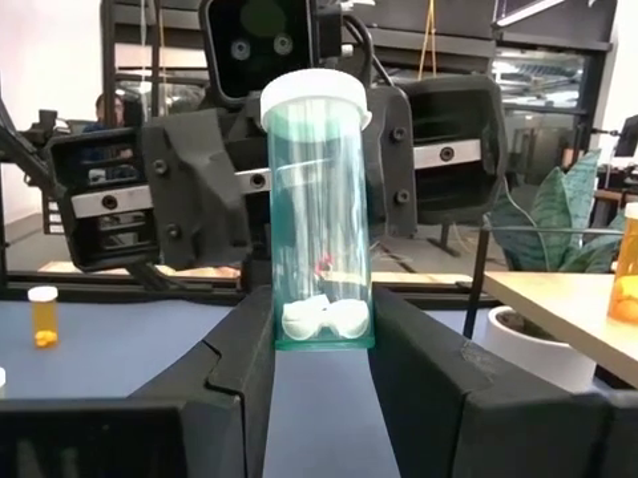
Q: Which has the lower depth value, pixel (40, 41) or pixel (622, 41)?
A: Pixel (40, 41)
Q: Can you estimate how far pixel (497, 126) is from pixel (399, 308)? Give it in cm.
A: 12.1 cm
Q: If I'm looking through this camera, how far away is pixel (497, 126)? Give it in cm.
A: 18.1 cm
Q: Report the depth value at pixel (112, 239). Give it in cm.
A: 17.6 cm
